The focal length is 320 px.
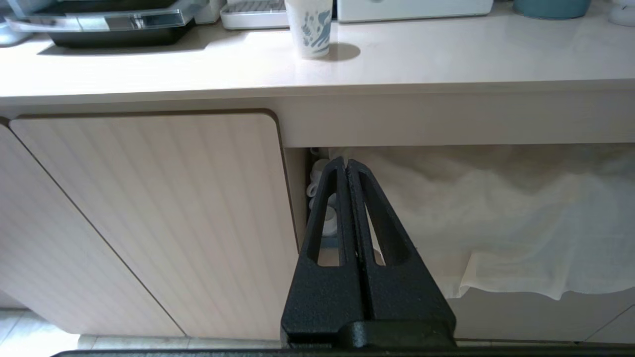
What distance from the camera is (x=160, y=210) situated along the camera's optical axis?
0.596 metres

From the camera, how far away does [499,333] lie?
948 mm

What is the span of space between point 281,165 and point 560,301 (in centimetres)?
79.4

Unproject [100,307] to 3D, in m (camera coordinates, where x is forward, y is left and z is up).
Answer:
(0.913, 0.623, -0.361)

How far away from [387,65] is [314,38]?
0.111 meters

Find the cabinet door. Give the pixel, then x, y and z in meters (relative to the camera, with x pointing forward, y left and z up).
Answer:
[149,217], at (0.614, 0.325, -0.070)

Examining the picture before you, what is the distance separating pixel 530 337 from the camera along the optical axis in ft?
3.137

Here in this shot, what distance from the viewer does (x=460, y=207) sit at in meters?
0.711

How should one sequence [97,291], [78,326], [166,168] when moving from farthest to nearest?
1. [78,326]
2. [97,291]
3. [166,168]

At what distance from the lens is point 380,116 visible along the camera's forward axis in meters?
0.455

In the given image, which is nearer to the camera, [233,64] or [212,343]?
[233,64]

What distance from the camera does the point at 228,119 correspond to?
0.453 m

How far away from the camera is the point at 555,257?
712mm

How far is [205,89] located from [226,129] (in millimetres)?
61

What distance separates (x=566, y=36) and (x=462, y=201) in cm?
34.5

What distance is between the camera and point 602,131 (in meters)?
0.459

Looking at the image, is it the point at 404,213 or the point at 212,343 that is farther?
the point at 212,343

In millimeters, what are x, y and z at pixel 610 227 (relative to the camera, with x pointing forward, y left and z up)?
(709, -644, -104)

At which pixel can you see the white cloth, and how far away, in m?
(496, 217), 0.710 m
